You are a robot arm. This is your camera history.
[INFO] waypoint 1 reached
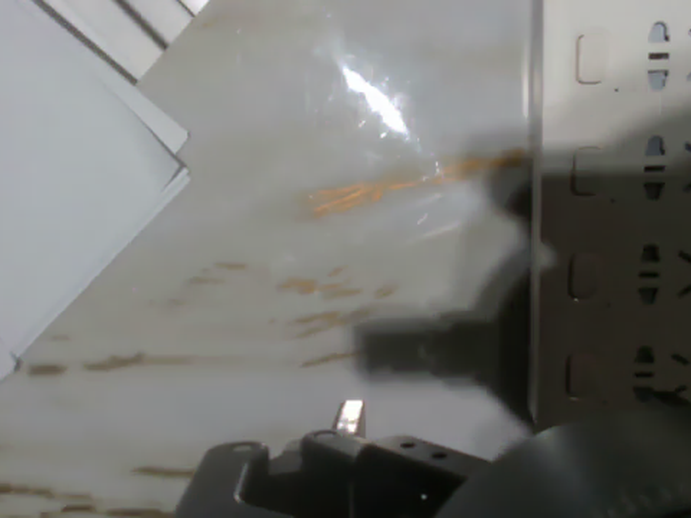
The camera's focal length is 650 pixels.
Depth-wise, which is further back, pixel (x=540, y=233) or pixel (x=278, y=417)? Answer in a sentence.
Comparing pixel (x=278, y=417) and pixel (x=540, y=233), the more distant object is pixel (x=278, y=417).

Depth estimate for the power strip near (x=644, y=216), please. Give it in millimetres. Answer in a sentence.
The camera is separated from the power strip near (x=644, y=216) by 251 millimeters.

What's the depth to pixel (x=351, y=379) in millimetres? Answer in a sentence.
The distance from the camera to pixel (x=351, y=379) comes out to 309 millimeters.

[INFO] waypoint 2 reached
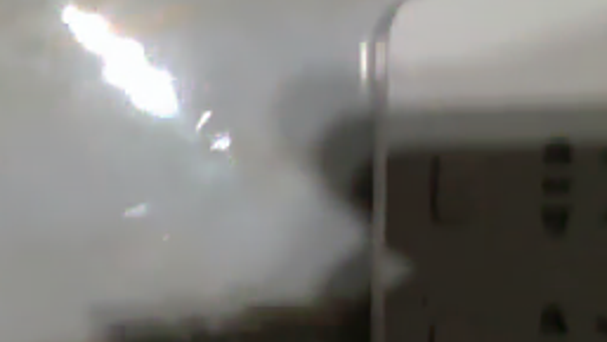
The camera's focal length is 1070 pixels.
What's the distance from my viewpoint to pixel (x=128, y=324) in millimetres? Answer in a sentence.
From where the picture was taken, pixel (x=128, y=324) is about 309 millimeters away.

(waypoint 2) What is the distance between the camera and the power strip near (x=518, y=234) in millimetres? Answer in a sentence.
The power strip near (x=518, y=234) has a depth from the camera of 287 millimeters.

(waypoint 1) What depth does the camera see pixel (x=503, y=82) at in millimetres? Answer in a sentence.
From where the picture was taken, pixel (x=503, y=82) is about 277 millimeters away.

